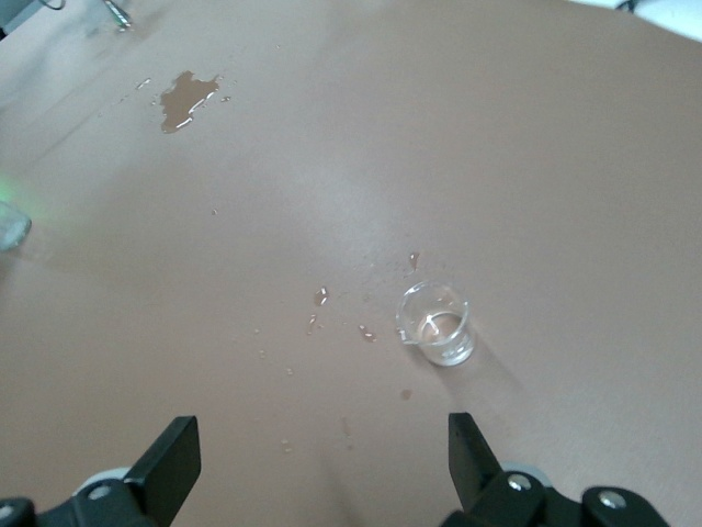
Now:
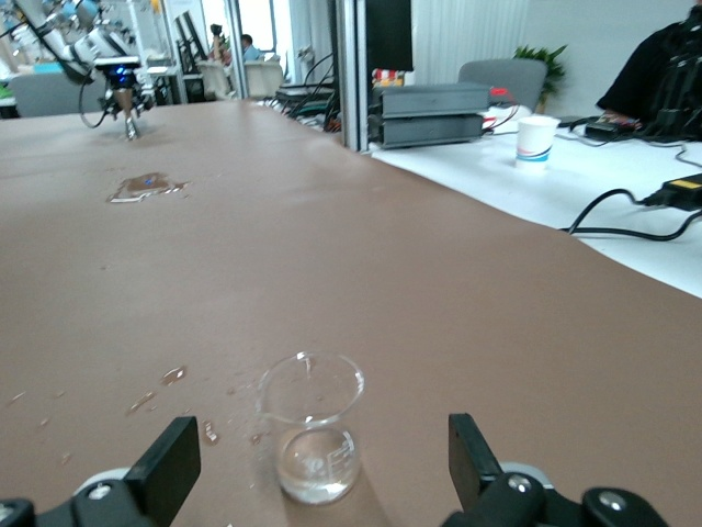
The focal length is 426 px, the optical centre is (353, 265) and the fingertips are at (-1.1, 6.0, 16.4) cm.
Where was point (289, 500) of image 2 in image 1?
[436, 366]
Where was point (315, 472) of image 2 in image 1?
[446, 347]
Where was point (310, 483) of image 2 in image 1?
[446, 354]
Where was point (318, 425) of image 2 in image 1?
[436, 315]
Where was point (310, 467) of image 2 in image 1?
[442, 345]
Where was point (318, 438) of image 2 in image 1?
[441, 322]
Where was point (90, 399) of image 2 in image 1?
[278, 329]
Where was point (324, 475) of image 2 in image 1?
[454, 348]
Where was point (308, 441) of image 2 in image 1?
[435, 326]
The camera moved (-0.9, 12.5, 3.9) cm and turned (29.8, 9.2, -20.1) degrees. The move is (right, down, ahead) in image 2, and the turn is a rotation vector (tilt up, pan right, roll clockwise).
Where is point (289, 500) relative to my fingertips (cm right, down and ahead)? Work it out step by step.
Same point in image 1: (436, 366)
Lens distortion: small
Corrected for the turn = (436, 366) rotated by (-29.8, -9.2, 20.1) degrees = (282, 676)
Parallax in y = 676 − 500 = 176 px
Pixels from centre = 676 − 265 = 411 px
Depth = (focal length × move down − pixels from centre × move ahead) / parallax = (426 × 12.5 − 411 × 3.9) / 176 = (5325 − 1602.9) / 176 = 3722.1 / 176 = 21.1 cm
Right of the camera = (x − centre x) × depth / focal length = (289 − 353) × 21.1 / 426 = -3.2 cm
Down from the camera = (y − centre y) × depth / focal length = (500 − 265) × 21.1 / 426 = 11.6 cm
Offset = (right, down, depth) − fingertips = (-3.2, 11.6, 21.1) − (-1.1, 6.0, 16.4) = (-2.1, 5.6, 4.7) cm
Between the fingers? no
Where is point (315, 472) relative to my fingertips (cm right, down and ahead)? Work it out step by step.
Same point in image 1: (446, 347)
Lens distortion: small
Corrected for the turn = (446, 347) rotated by (-29.8, -9.2, 20.1) degrees = (303, 648)
Parallax in y = 648 − 472 = 176 px
Pixels from centre = 648 − 265 = 383 px
Depth = (focal length × move down − pixels from centre × move ahead) / parallax = (426 × 12.5 − 383 × 3.9) / 176 = (5325 − 1493.7) / 176 = 3831.3 / 176 = 21.8 cm
Right of the camera = (x − centre x) × depth / focal length = (315 − 353) × 21.8 / 426 = -1.9 cm
Down from the camera = (y − centre y) × depth / focal length = (472 − 265) × 21.8 / 426 = 10.6 cm
Offset = (right, down, depth) − fingertips = (-1.9, 10.6, 21.8) − (-1.1, 6.0, 16.4) = (-0.8, 4.6, 5.4) cm
Between the fingers? no
